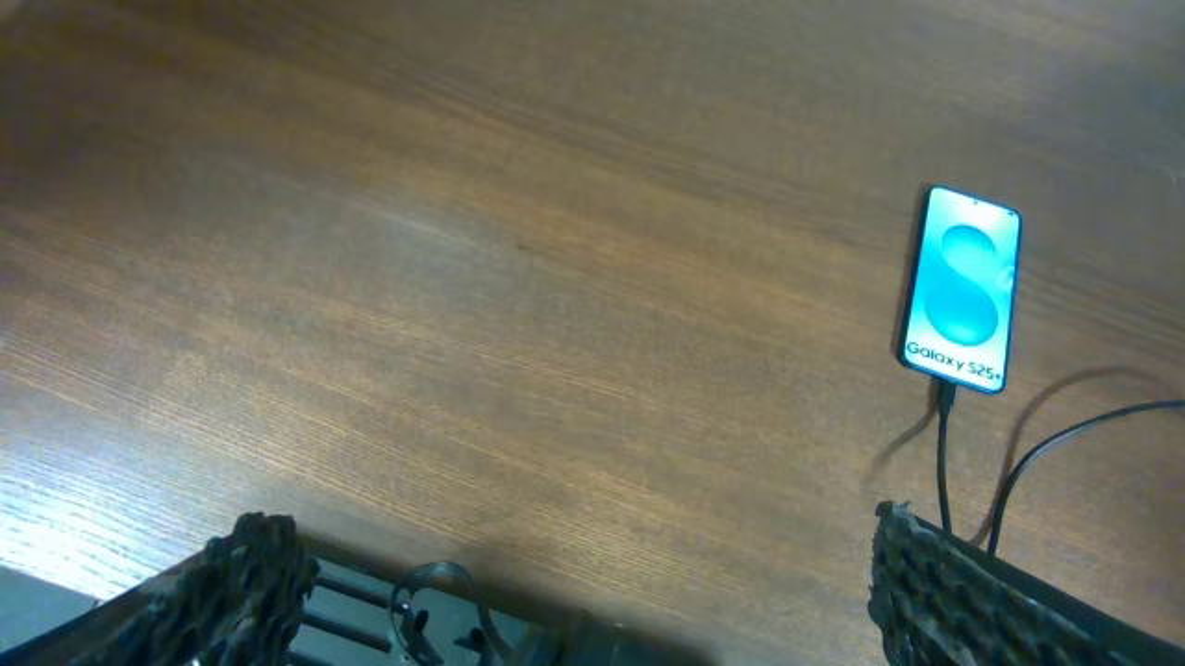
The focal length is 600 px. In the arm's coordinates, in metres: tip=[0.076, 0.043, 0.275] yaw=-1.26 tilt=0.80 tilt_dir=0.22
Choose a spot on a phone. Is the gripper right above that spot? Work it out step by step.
Phone: at (956, 330)
Going straight down, the gripper lands at: (545, 546)
Error right in the image ≈ 0.289 m
Error up in the image ≈ 0.150 m
Image right, in the arm's axes = (cos(yaw), sin(yaw)) = (cos(-1.26), sin(-1.26)) = (0.306, -0.952)
Image up, in the arm's axes = (-sin(yaw), cos(yaw)) = (0.952, 0.306)
Move = error right * image right + error up * image up = 0.289 * (0.306, -0.952) + 0.150 * (0.952, 0.306) = (0.231, -0.229) m
Target = tip + move = (0.076, 0.043) + (0.231, -0.229) = (0.307, -0.186) m
Distance to move = sqrt(0.231^2 + (-0.229)^2) = 0.325 m
Lined up (within 0.02 m)? 0.325 >= 0.02, so no
